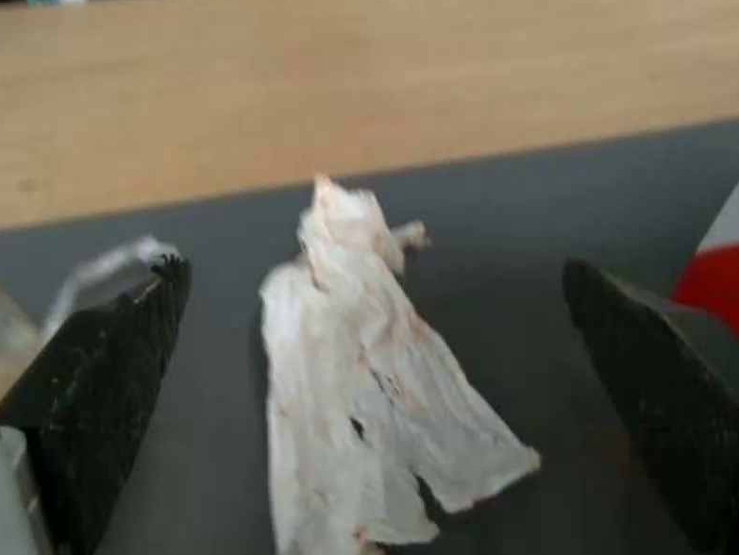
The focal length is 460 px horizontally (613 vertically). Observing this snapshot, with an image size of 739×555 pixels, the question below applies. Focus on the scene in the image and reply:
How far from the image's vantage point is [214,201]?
251 mm

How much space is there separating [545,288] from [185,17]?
347mm

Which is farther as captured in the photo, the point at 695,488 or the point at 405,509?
the point at 405,509

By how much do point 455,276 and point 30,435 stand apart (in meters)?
0.18

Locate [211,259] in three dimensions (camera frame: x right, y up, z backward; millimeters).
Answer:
(-79, 7, -226)

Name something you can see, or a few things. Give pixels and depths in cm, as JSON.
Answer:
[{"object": "crumpled tissue", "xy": [369, 389], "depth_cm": 17.8}]

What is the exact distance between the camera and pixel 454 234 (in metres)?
0.24

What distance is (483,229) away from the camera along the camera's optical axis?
0.25m

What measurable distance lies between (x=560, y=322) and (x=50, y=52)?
397 mm

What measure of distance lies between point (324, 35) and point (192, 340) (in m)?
0.26

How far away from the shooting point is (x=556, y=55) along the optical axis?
15.05 inches

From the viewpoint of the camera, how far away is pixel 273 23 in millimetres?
392

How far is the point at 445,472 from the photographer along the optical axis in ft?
0.54

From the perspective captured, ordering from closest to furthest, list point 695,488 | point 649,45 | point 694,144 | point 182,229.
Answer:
point 695,488, point 182,229, point 694,144, point 649,45

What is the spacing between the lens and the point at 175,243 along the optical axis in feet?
0.76

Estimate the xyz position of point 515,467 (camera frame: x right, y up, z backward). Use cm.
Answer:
(5.2, -5.1, -16.7)

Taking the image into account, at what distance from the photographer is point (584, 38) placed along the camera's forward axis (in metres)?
0.40

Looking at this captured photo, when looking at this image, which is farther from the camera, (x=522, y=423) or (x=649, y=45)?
(x=649, y=45)
